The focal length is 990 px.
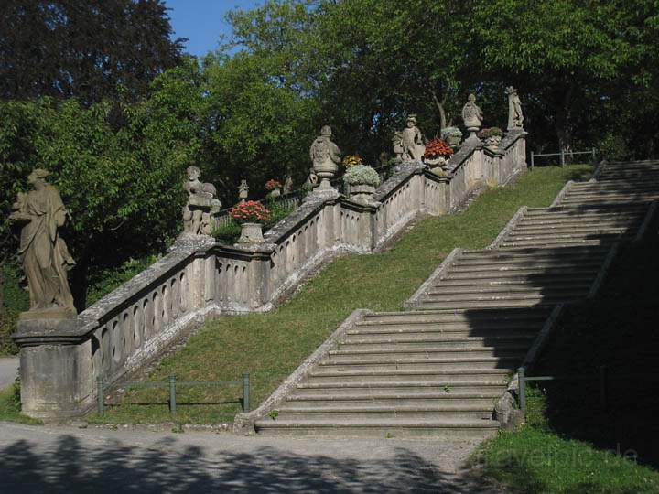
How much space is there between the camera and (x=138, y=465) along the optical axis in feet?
34.1

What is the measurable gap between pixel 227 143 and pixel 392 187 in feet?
91.4

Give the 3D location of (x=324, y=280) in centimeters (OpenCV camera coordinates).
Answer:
(-10, 68, 2020)

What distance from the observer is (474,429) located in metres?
11.6

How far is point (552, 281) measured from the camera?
1803cm

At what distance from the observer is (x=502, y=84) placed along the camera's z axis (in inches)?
1730

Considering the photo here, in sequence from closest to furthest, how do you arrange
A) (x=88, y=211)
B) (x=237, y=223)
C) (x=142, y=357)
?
1. (x=142, y=357)
2. (x=88, y=211)
3. (x=237, y=223)

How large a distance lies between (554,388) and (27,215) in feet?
24.1

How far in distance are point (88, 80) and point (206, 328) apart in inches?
1036

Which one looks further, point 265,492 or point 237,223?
point 237,223

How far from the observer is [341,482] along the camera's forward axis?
9.59m

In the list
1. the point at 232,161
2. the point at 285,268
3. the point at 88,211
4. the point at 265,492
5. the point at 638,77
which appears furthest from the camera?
the point at 232,161

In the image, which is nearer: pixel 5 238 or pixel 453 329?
pixel 453 329

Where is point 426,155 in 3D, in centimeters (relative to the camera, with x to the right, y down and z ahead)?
(297, -283, 3048)

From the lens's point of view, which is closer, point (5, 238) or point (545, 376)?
point (545, 376)

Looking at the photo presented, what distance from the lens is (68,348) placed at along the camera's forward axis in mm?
13438

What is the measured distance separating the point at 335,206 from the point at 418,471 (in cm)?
1221

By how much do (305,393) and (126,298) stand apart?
3191 mm

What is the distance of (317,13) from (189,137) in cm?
1075

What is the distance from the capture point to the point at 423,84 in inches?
1786

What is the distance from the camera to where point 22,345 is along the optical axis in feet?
44.2

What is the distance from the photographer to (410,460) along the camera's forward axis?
10516mm

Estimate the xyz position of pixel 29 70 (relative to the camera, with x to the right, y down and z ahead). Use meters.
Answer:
(-11.63, -6.84, 38.47)
